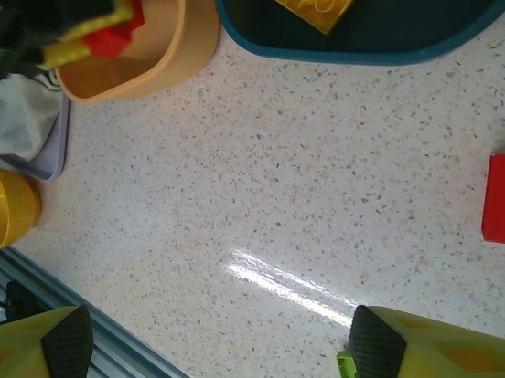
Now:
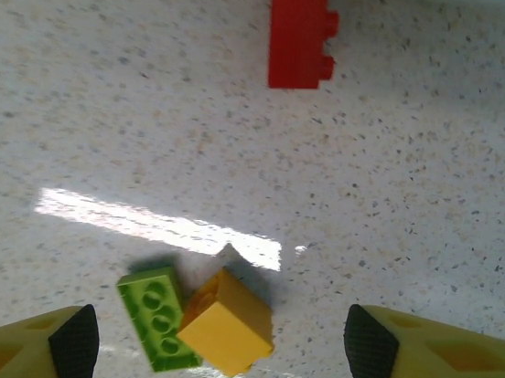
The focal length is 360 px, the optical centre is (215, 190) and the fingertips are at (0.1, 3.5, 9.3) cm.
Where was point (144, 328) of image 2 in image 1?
out of view
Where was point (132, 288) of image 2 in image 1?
[346, 363]
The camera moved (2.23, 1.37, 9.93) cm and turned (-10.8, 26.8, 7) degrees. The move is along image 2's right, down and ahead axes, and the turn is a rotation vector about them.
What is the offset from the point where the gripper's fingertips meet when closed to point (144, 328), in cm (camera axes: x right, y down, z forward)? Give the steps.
In image 1: out of view, so can't triangulate
Depth ≈ 21.1 cm
Right of the camera = (x − centre x) × depth / focal length = (144 − 215) × 21.1 / 360 = -4.2 cm
Down from the camera = (y − centre y) × depth / focal length = (328 − 190) × 21.1 / 360 = 8.1 cm
From the fingertips = (right, down, depth) − fingertips = (-4.2, 8.1, 21.1) − (0.1, 3.5, 9.3) = (-4.3, 4.6, 11.8) cm
Would closing now pinch that exact spot? no
